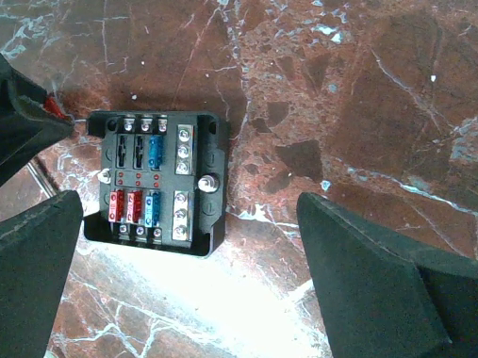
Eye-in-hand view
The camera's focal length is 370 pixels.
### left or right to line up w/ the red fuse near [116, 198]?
left

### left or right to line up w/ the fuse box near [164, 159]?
left

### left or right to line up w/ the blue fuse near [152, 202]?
left

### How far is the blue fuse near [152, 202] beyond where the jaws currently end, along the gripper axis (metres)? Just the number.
0.039

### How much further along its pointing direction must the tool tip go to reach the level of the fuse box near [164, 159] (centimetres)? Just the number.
6.2

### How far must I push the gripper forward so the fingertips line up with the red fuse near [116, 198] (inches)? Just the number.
1.8

